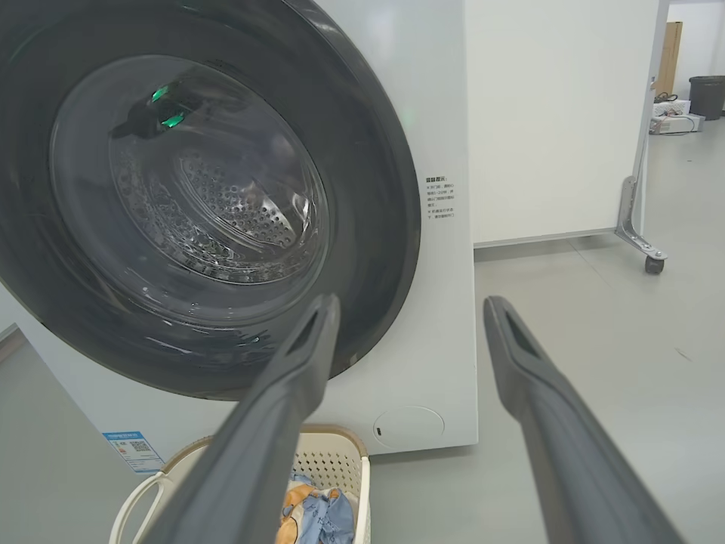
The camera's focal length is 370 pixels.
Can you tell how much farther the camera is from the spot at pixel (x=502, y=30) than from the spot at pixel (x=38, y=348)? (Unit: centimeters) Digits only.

27.4

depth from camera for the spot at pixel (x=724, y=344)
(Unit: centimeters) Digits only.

61.4

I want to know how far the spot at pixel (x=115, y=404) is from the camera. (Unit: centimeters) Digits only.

49.3

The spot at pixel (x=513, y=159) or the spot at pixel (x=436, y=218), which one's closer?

spot at pixel (x=436, y=218)

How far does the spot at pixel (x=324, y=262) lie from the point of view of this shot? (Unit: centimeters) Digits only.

38.9

